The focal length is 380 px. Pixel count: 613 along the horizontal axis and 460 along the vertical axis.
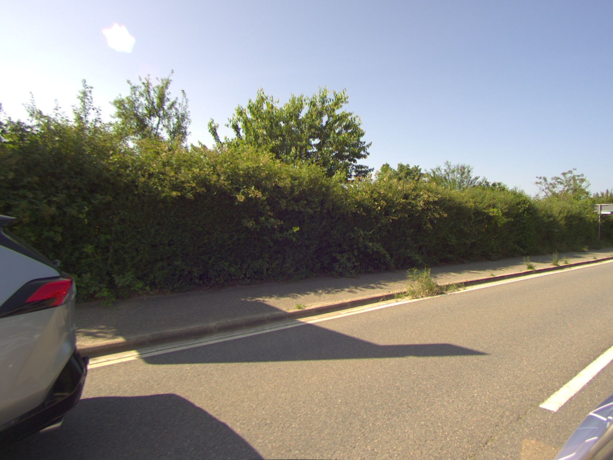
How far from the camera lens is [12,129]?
6.74m

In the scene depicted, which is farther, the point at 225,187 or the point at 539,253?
the point at 539,253

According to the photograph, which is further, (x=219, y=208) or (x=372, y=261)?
(x=372, y=261)

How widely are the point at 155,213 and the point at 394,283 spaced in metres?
6.00

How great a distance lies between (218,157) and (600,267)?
16504 mm

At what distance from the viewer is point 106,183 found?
23.8 feet

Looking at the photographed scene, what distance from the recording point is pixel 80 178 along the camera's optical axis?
7001 mm

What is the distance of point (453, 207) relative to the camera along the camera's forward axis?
15.3 m

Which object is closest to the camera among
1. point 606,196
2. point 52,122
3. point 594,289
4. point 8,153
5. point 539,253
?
point 8,153

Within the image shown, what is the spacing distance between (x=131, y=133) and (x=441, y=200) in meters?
11.2

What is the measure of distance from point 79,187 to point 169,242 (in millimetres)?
1973

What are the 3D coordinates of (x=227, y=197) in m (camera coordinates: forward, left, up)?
(8.81, 1.85, 0.74)

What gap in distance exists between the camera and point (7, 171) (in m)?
6.52

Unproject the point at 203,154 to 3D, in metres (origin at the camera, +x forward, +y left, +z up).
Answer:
(8.96, 2.46, 1.72)

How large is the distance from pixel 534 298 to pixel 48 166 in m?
10.2

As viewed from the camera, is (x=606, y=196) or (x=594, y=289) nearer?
(x=594, y=289)

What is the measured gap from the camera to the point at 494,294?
9.11 meters

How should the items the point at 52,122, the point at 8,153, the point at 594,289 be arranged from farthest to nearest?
the point at 594,289, the point at 52,122, the point at 8,153

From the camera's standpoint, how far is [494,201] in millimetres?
17152

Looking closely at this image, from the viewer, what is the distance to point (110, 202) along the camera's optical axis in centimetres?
734

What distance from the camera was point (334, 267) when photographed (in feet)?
36.1

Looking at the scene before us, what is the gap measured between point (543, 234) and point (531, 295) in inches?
615

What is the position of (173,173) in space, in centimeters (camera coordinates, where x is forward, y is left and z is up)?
(756, 268, 110)
